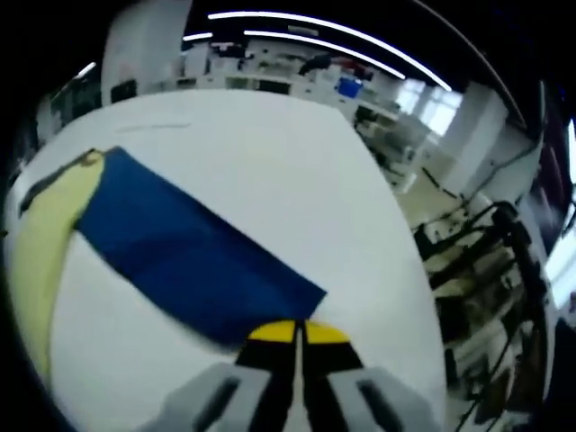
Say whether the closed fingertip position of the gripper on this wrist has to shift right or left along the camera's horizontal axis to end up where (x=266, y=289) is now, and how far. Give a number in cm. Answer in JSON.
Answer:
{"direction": "left", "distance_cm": 3.2}

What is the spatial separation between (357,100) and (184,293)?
96.78 inches

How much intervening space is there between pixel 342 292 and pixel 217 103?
647 mm

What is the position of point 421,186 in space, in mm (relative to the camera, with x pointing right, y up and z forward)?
(1947, 684, 2373)

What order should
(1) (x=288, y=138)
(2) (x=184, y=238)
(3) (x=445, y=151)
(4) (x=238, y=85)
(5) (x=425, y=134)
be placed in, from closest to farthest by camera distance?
1. (2) (x=184, y=238)
2. (1) (x=288, y=138)
3. (5) (x=425, y=134)
4. (4) (x=238, y=85)
5. (3) (x=445, y=151)

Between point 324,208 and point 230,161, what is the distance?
15.8 cm

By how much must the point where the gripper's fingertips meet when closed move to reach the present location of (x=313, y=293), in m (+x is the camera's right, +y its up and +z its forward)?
(0.003, 0.007, 0.011)

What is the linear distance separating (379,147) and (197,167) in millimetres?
2136

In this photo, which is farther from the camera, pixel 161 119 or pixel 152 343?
pixel 161 119

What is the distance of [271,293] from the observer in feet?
0.435

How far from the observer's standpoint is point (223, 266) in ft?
0.451

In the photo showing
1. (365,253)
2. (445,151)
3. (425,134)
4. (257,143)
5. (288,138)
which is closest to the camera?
(365,253)

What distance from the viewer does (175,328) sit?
100 mm

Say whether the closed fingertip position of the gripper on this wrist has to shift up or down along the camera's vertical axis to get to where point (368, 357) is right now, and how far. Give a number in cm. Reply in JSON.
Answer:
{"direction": "down", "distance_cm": 4.4}

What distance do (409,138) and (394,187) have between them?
25.33 inches

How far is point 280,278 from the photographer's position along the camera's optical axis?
0.464ft

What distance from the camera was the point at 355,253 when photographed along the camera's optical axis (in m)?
0.196

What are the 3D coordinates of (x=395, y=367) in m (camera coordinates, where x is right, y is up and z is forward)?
(0.085, -0.115, 0.111)

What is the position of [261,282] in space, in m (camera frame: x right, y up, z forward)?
(-0.025, -0.038, 0.137)

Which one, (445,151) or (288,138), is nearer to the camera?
(288,138)

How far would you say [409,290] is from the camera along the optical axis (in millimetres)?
175

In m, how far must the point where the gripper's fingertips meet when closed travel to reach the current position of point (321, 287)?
0.034

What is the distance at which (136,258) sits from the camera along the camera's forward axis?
0.118m

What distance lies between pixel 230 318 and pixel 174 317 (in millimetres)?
43

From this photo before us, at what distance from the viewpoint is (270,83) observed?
241.0 cm

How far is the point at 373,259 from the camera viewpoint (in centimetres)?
19.5

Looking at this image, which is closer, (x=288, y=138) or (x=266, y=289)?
(x=266, y=289)
